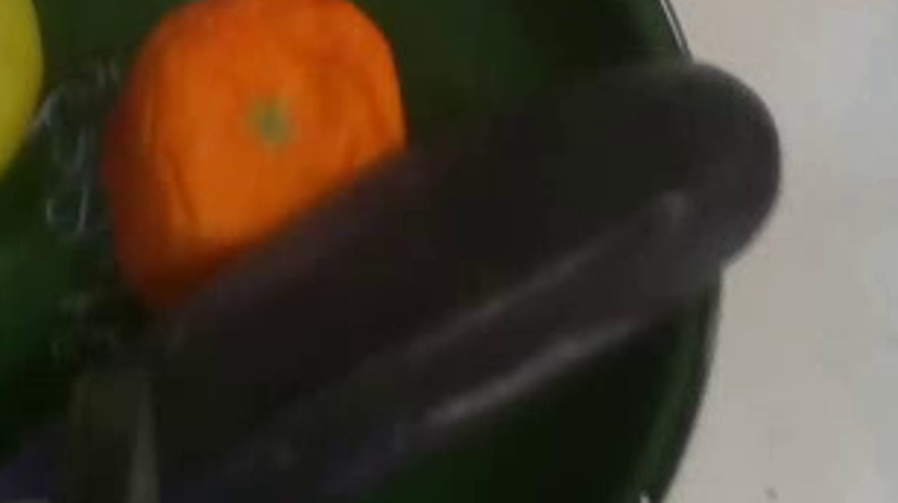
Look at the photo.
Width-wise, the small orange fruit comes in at 5.7cm.
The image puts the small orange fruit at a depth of 30.8cm.
